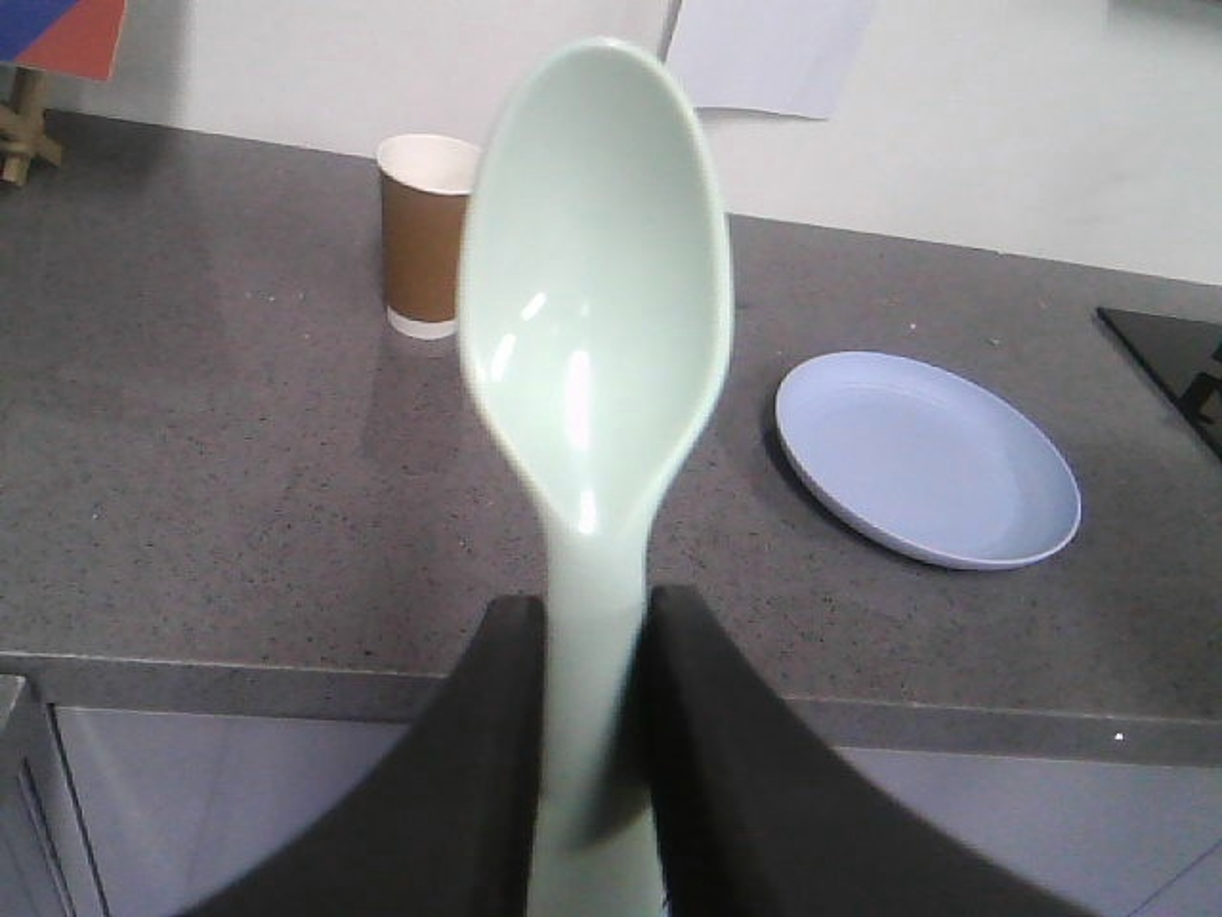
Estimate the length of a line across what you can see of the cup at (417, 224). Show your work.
Physical size: about 14.5 cm
Edge pixels: (402, 331), (430, 137)
Size in the image = sqrt((430 - 402)^2 + (331 - 137)^2) = 196 px
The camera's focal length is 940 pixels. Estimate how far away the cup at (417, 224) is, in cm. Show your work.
Depth = focal length * physical size / size in the image = 940 * 14.5 / 196 = 69.5 cm
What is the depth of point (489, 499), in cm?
60.6
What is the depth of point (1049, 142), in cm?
98.0
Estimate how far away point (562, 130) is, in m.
0.14
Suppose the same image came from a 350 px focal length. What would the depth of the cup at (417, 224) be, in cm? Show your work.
Depth = focal length * physical size / size in the image = 350 * 14.5 / 196 = 25.9 cm
